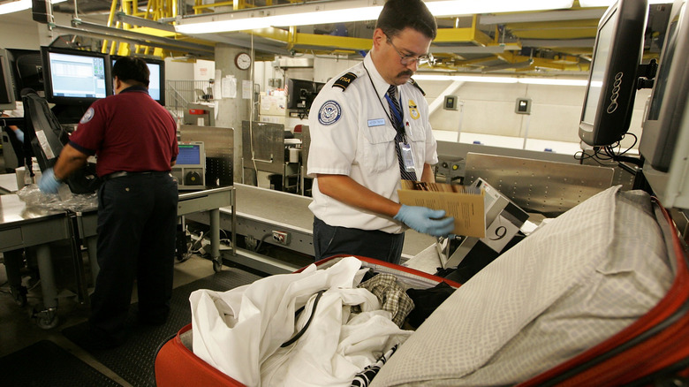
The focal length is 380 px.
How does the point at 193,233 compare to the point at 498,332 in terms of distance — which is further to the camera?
the point at 193,233

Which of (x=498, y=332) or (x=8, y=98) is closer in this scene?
(x=498, y=332)

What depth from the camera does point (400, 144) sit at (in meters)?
1.52

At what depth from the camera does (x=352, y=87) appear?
4.83 feet

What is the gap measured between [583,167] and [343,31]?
3912 mm

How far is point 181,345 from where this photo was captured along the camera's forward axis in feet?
2.37

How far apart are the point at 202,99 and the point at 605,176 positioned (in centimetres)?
859

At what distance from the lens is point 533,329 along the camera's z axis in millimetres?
492

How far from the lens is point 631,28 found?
3.44ft

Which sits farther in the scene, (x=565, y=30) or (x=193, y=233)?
(x=193, y=233)

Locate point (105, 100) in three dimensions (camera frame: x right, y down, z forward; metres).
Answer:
(-1.35, -0.53, 2.12)

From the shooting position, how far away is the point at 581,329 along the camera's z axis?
0.45 metres

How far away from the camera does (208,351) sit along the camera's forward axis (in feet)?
2.29

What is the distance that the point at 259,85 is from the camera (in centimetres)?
1066

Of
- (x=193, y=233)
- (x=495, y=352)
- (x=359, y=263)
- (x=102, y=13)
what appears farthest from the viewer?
(x=102, y=13)

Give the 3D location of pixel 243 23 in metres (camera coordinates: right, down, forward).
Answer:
(-0.78, -1.31, 2.89)

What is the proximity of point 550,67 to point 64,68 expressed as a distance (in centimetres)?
632

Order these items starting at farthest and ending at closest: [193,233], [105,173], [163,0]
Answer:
[163,0]
[193,233]
[105,173]

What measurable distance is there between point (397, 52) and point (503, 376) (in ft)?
3.93

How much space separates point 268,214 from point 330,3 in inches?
73.3

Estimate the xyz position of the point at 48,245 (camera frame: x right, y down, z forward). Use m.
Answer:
(-1.88, 0.33, 2.39)

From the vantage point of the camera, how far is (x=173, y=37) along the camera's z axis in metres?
5.11

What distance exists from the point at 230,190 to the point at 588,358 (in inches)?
128
